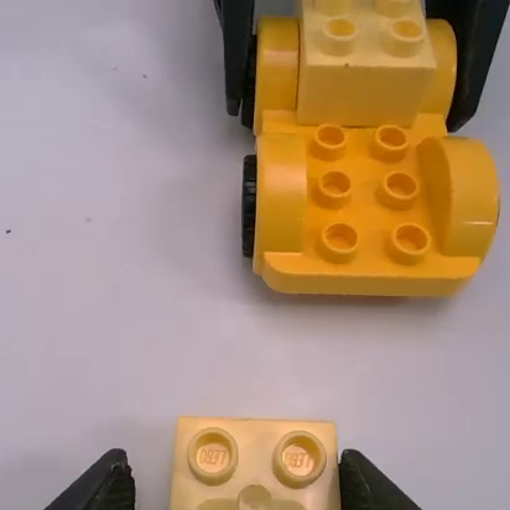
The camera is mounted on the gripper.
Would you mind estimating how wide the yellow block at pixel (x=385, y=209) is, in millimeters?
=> Approx. 54 millimeters.
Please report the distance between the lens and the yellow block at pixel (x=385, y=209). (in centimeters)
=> Approx. 11.8 centimeters.
